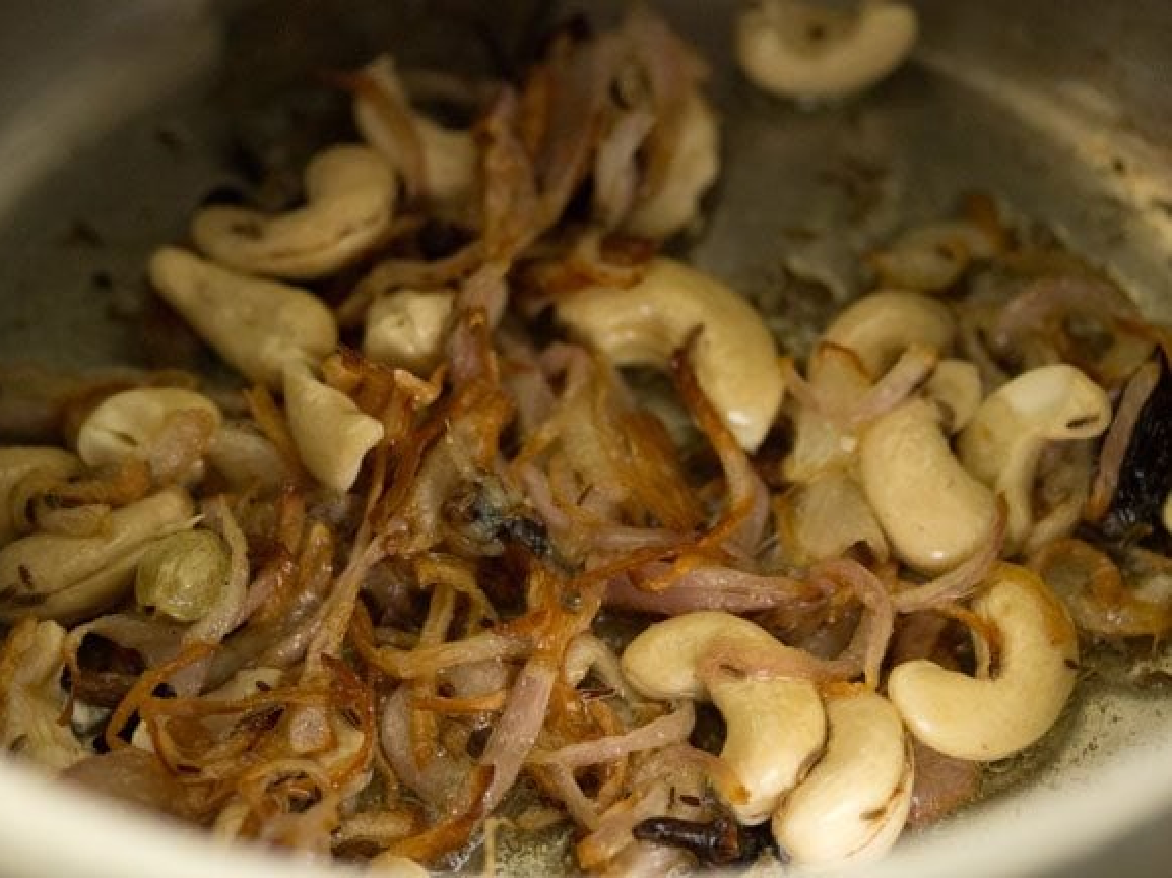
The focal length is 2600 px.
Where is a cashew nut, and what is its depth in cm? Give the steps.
Pixel: (671, 328)
Opposite edges: (577, 291), (780, 391)
Size in pixels = √((780 − 577)² + (391 − 291)²) = 226 px
Physical size ≈ 2.5 cm
Depth = focal length × physical size ÷ size in pixels = 2600 × 2.5 ÷ 226 = 28.8 cm
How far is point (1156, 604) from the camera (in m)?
0.271
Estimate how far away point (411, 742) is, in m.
0.259
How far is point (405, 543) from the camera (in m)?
0.265
